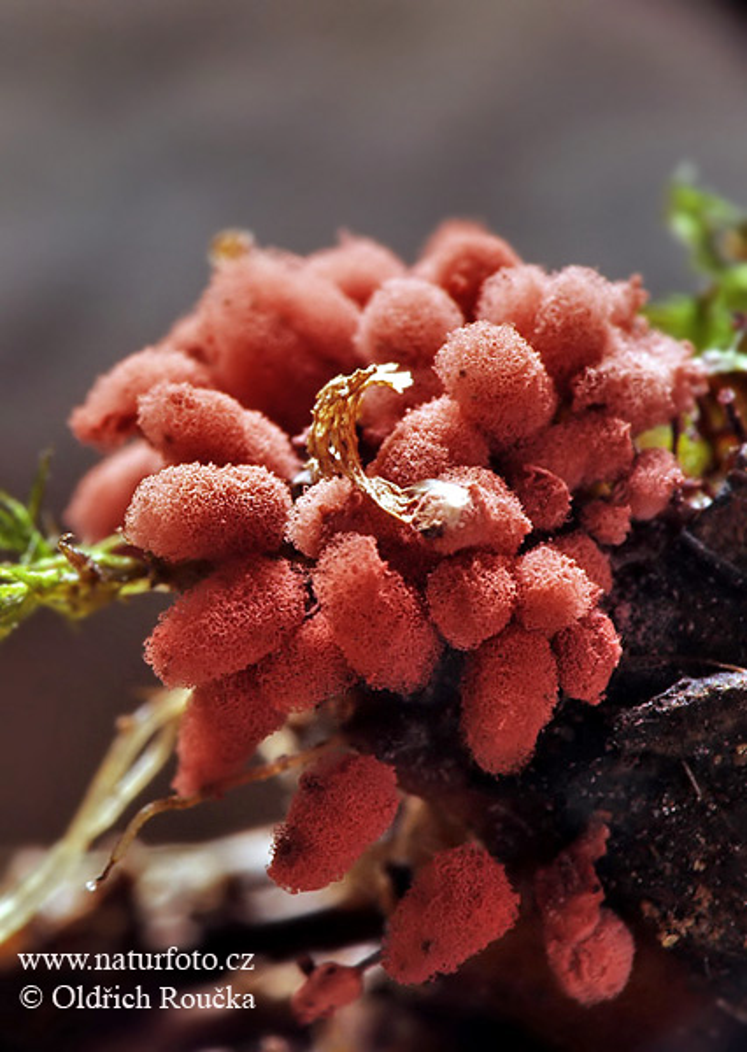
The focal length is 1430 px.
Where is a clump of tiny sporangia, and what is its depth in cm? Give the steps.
Pixel: (397, 544)
Edge pixels: (362, 242), (446, 972)
Size in the image = sqrt((446 - 362)^2 + (972 - 242)^2) = 735 px
True size: about 1.0 cm
Distance from the camera = focal length * true size / size in the image = 1430 * 1.0 / 735 = 1.9 cm
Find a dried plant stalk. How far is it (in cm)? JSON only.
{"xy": [348, 460], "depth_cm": 1.9}
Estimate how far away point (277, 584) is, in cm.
1.9
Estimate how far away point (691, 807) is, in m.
0.02
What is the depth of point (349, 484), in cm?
2.0
